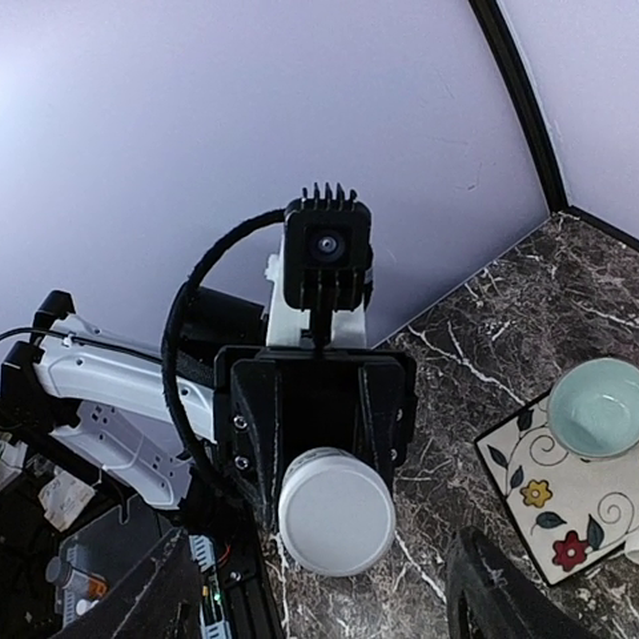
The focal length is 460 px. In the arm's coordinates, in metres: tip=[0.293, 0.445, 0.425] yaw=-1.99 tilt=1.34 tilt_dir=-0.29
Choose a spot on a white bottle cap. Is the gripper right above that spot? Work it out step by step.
White bottle cap: pixel (336, 506)
Where the gripper would land: (340, 561)
Offset right in the image ≈ 0.002 m
Offset up in the image ≈ 0.014 m
Image right, in the arm's axes = (cos(yaw), sin(yaw)) = (cos(-1.99), sin(-1.99)) = (-0.407, -0.913)
Image up, in the arm's axes = (-sin(yaw), cos(yaw)) = (0.913, -0.407)
Move = offset right × image right + offset up × image up = 0.002 × (-0.407, -0.913) + 0.014 × (0.913, -0.407) = (0.012, -0.008) m
Target = tip + move = (0.293, 0.445) + (0.012, -0.008) = (0.305, 0.437) m
Length of the move = √(0.012² + (-0.008)²) = 0.014 m
Lined up (within 0.02 m)? 0.014 < 0.02, so yes
